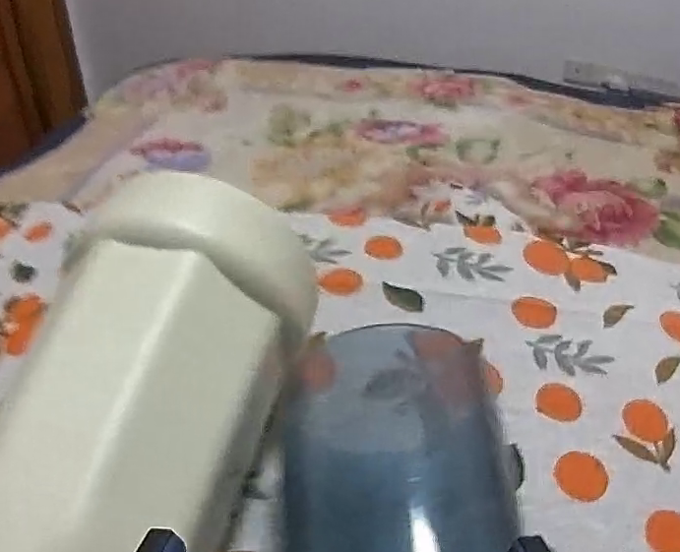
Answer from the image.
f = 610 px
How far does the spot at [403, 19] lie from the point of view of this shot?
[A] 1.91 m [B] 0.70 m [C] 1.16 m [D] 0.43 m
A

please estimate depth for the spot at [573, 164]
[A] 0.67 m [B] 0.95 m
B

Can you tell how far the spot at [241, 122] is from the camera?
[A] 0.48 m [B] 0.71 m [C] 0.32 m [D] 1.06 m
D

